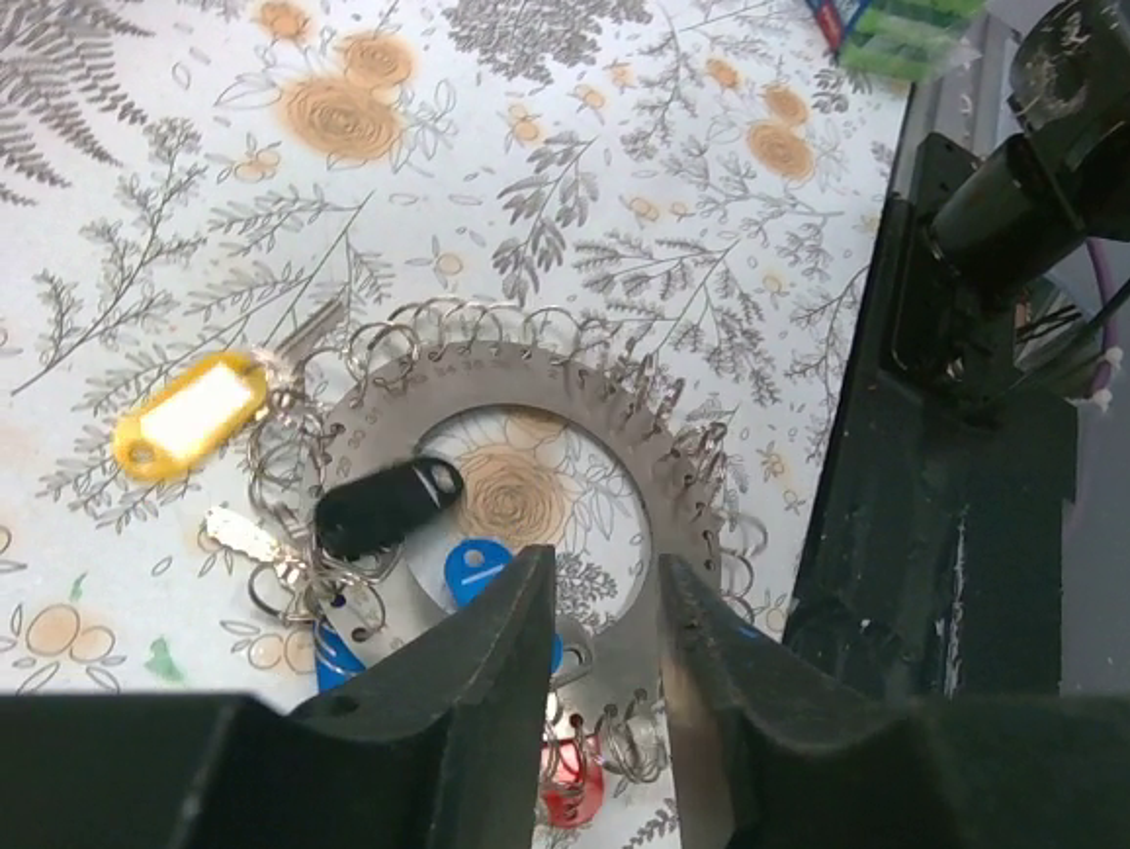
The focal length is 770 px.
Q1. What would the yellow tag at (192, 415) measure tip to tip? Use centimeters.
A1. About 4.9 cm, I think.

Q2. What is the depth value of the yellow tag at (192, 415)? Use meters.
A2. I'd say 0.228 m.

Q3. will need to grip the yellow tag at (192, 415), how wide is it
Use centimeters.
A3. 2.4 cm or so.

